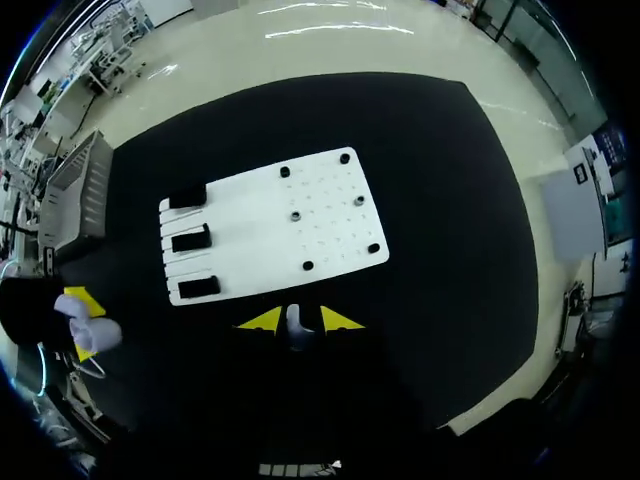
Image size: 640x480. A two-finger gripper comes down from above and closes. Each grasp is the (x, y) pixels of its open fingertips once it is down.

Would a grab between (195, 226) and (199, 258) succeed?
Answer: Yes

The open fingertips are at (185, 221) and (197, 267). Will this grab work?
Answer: Yes

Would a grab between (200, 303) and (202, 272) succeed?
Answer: Yes

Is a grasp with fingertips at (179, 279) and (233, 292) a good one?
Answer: Yes

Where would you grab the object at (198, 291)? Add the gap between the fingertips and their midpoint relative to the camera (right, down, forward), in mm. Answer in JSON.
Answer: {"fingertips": [[201, 270], [208, 303]], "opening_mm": 43, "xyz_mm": [-130, 68, 239]}

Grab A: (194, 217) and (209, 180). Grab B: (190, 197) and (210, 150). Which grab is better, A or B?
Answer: A

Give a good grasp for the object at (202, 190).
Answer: [[192, 220], [195, 180]]

